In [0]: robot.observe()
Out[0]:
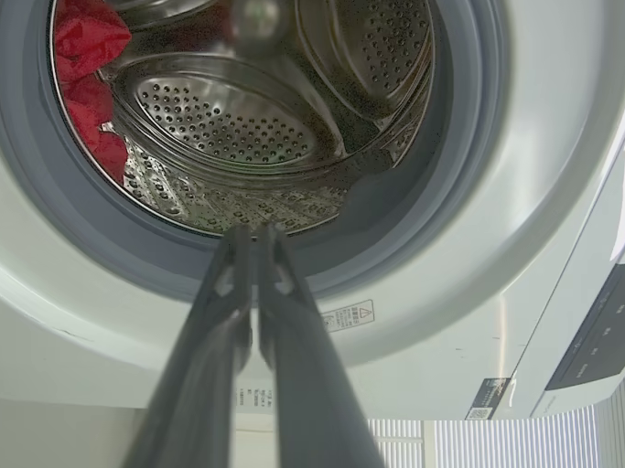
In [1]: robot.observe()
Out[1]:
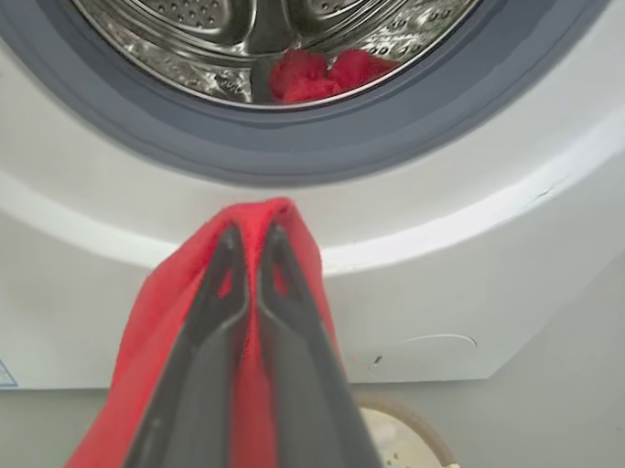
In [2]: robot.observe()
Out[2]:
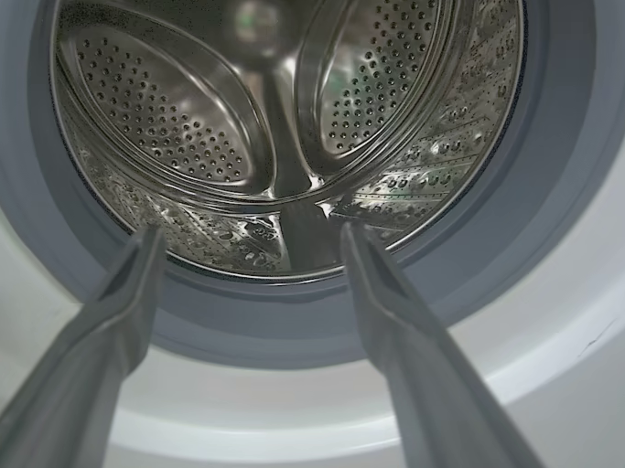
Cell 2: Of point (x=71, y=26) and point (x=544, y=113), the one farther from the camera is point (x=71, y=26).
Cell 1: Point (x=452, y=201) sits thirty-six centimetres from the camera.
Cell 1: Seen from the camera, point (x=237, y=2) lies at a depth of fifty-nine centimetres.
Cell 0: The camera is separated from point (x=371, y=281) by thirty-nine centimetres.
